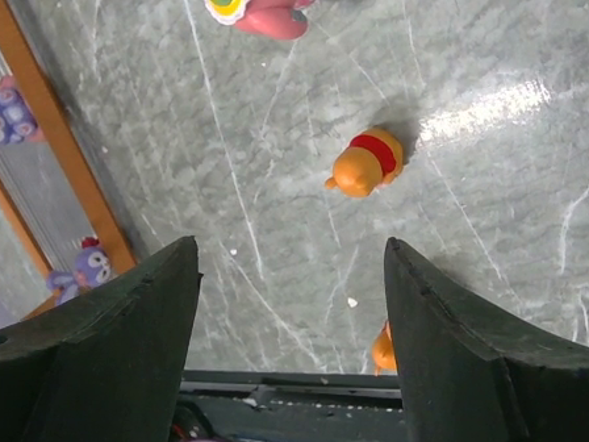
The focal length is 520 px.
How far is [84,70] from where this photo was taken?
1.306ft

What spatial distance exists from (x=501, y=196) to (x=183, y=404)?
51.2 cm

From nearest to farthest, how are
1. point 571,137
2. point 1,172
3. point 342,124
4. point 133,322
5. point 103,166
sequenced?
point 133,322 < point 571,137 < point 342,124 < point 103,166 < point 1,172

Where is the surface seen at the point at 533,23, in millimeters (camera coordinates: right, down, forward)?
(104, -86, 216)

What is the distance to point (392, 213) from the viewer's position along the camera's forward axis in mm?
318

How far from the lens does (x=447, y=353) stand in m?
0.081

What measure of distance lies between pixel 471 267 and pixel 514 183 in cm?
6.6

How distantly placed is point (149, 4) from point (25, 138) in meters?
0.191

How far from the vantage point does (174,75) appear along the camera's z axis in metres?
0.350

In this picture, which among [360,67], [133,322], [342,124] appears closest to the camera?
[133,322]

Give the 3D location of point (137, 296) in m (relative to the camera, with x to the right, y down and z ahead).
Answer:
(-0.030, 0.014, 0.100)

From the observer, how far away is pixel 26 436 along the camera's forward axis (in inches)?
2.48

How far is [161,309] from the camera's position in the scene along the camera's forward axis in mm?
113

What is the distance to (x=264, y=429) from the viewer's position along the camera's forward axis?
1.878 feet

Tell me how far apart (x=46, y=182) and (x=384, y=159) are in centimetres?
39.0

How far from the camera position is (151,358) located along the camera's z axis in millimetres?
108

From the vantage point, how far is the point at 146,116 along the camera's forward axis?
38.8 cm

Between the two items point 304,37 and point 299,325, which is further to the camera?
point 299,325

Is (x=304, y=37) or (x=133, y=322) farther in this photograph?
(x=304, y=37)

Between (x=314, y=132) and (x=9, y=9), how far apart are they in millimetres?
258

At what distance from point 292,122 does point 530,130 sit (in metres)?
0.139

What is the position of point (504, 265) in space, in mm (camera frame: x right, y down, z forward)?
(121, 25, 295)

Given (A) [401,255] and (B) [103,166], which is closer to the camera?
(A) [401,255]
